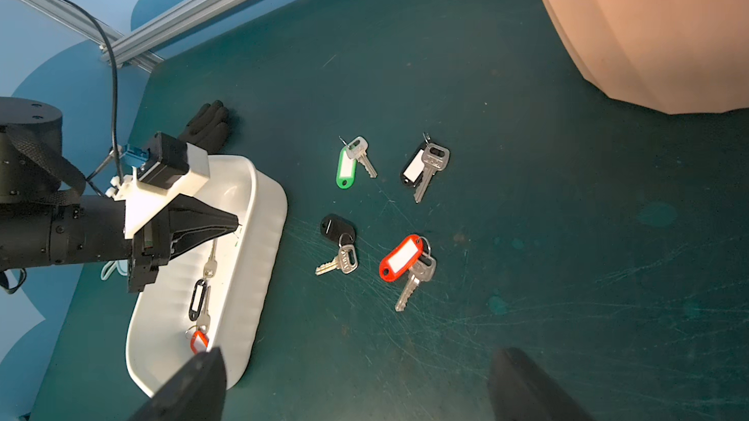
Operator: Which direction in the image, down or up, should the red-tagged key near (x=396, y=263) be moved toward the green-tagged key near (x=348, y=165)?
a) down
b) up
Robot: b
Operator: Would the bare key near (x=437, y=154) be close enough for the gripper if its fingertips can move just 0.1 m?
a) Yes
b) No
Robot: b
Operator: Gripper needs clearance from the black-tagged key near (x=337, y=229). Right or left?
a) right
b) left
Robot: a
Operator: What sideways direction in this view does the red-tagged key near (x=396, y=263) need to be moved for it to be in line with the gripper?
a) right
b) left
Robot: b
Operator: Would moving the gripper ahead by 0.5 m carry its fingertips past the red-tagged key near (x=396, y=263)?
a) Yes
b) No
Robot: a
